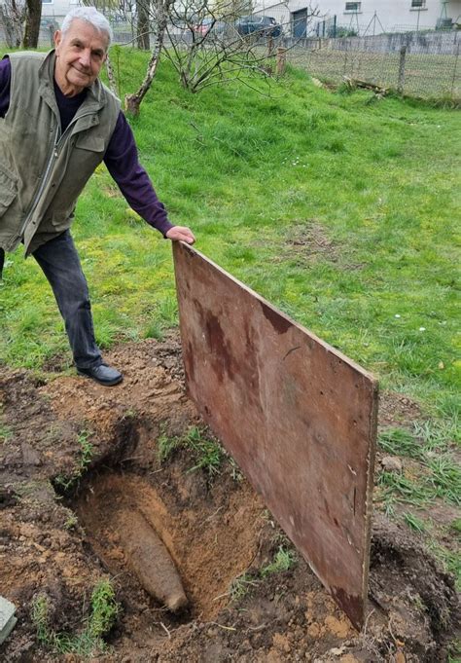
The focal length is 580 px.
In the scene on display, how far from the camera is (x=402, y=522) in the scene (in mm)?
2889

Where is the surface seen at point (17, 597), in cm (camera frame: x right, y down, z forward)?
(-90, 112, 244)

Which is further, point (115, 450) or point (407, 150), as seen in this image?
point (407, 150)

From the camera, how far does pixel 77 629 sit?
2.47 meters

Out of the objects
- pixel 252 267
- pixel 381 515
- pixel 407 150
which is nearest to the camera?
pixel 381 515

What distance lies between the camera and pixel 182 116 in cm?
1046

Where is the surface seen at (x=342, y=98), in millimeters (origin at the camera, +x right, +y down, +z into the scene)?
(2962, -6130, 15273)

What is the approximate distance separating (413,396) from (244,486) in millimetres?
1506

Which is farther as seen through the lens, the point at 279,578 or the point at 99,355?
the point at 99,355

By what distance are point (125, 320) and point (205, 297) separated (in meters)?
1.99

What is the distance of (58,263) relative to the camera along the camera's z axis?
139 inches

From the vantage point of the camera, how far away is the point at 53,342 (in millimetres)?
4508

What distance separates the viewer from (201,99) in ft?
37.8

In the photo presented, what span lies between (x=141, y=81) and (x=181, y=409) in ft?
32.4

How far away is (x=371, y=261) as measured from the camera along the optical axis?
6.37 metres

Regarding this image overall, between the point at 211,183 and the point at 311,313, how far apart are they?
417cm

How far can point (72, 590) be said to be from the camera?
8.39 feet

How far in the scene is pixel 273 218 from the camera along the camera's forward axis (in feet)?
25.1

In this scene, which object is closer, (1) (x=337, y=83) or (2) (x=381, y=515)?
(2) (x=381, y=515)

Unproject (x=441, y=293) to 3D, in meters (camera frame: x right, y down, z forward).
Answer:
(2.04, -0.37, 5.60)

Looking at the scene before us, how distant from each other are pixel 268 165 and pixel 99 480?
7203 mm

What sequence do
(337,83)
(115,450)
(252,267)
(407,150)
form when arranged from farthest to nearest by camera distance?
(337,83), (407,150), (252,267), (115,450)

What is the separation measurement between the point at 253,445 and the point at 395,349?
2039mm
